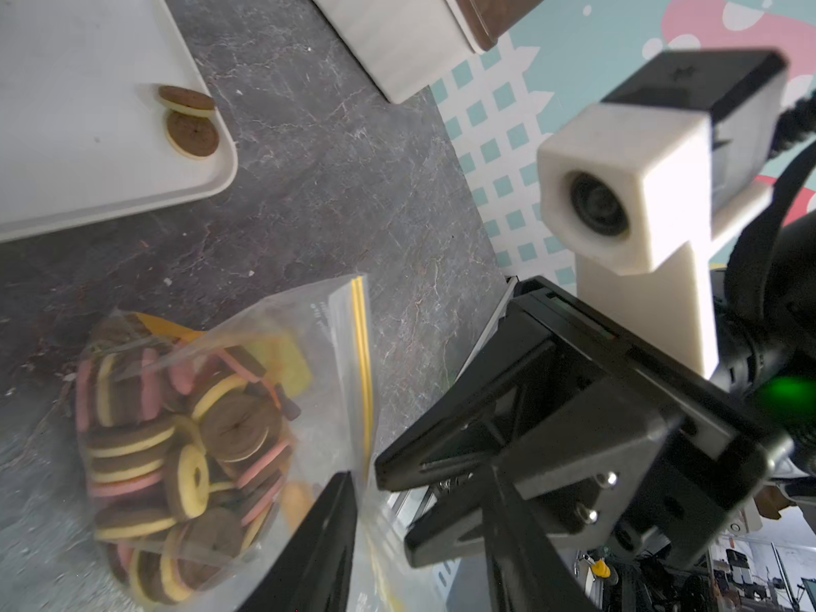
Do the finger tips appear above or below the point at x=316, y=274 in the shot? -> below
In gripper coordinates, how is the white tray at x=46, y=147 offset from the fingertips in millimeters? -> 193 left, 72 up and 130 forward
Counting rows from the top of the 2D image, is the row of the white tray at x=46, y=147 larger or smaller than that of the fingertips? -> smaller
